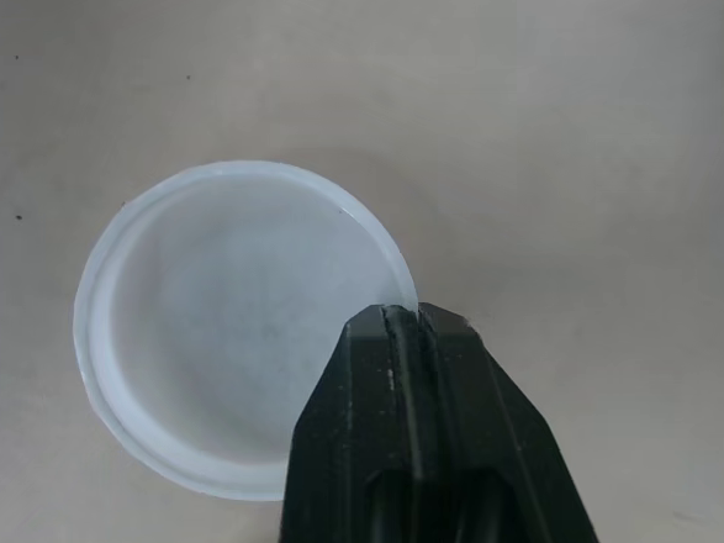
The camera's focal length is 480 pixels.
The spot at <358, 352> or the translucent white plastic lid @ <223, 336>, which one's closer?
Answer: the spot at <358, 352>
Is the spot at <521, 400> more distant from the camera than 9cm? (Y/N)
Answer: N
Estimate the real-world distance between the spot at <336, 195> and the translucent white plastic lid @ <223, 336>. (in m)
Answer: roughly 0.040m
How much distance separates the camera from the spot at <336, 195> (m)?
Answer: roughly 0.100m
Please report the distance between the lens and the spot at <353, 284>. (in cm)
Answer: roughly 10.5cm
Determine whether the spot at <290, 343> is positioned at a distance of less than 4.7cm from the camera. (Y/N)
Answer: N
